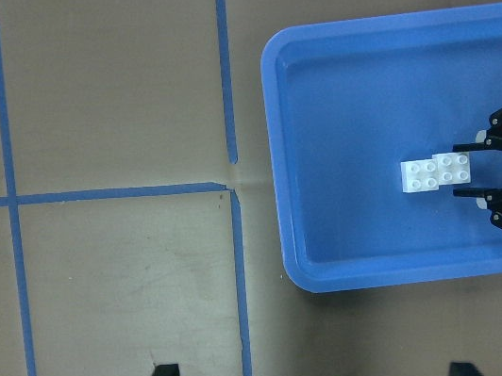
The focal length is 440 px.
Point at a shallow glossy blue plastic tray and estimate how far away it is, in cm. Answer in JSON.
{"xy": [373, 93], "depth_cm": 45.9}
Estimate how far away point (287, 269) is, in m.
0.447
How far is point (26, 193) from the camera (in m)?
0.473
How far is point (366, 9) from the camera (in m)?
0.454
